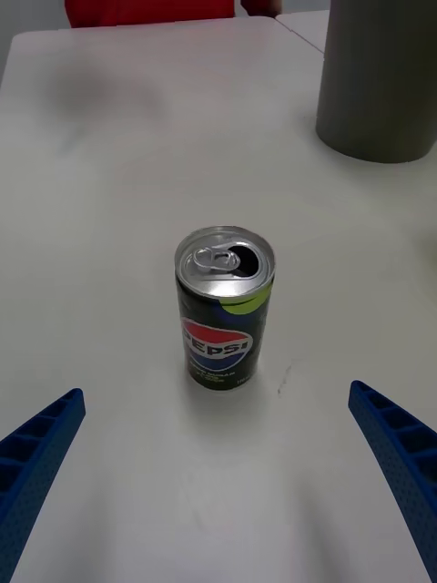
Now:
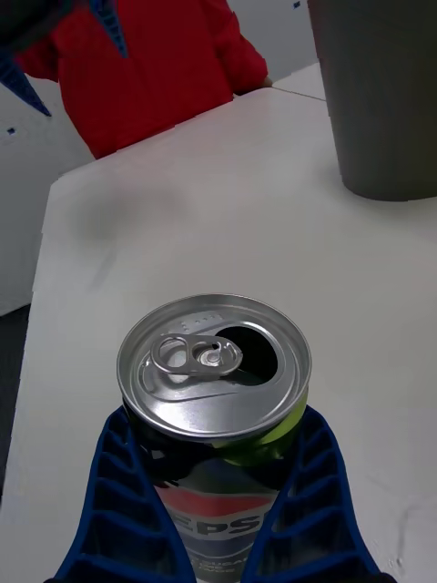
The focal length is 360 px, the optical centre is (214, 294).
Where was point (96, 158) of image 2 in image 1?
[72, 25]
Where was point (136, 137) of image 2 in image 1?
[124, 18]
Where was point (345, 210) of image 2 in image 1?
[310, 154]
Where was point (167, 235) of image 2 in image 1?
[141, 128]
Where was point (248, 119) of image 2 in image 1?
[245, 43]
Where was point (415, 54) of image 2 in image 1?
[413, 23]
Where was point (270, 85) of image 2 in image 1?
[275, 17]
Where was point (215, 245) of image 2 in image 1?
[187, 150]
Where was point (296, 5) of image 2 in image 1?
out of view
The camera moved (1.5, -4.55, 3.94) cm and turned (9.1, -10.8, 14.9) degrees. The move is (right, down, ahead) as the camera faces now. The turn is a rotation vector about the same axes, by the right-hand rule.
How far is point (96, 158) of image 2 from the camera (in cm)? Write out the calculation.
Match in image 1: (72, 25)
Lens distortion: too large to triangulate
Depth by eye ≈ 91.6 cm
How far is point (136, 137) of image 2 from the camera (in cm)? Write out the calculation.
Match in image 1: (124, 18)
Lens distortion: too large to triangulate
Depth by eye ≈ 88.4 cm
